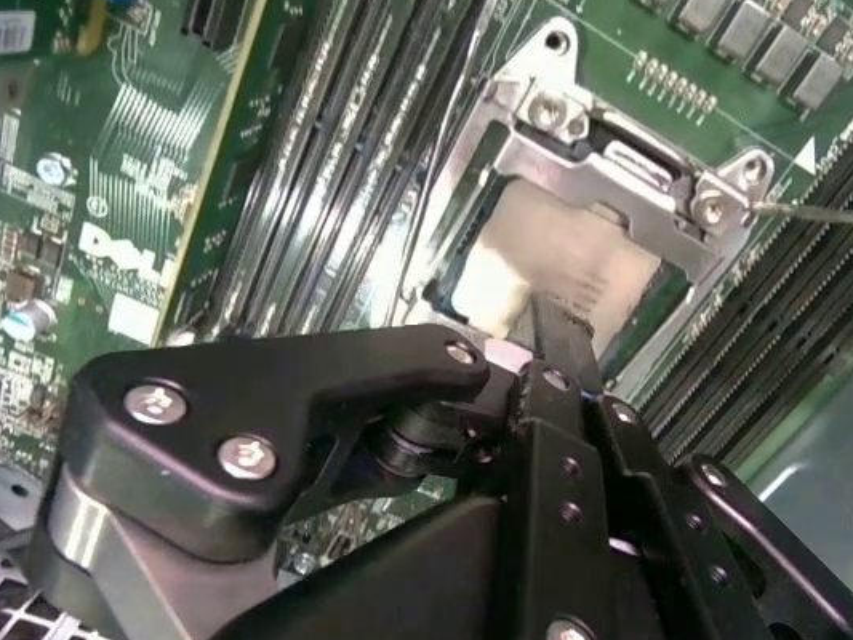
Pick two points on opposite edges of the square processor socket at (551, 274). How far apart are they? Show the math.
Actual size ≈ 4.5 cm
Edge pixels: (474, 244), (634, 307)
Size in pixels = sqrt((634 - 474)^2 + (307 - 244)^2) = 172 px
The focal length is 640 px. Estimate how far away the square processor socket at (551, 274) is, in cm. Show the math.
Depth = focal length * actual size / size in pixels = 640 * 4.5 / 172 = 16.7 cm
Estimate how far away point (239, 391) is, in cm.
8.0
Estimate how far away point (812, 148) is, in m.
0.154
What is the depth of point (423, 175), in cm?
15.7
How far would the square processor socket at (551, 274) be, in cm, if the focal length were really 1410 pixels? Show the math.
Depth = focal length * actual size / size in pixels = 1410 * 4.5 / 172 = 36.9 cm
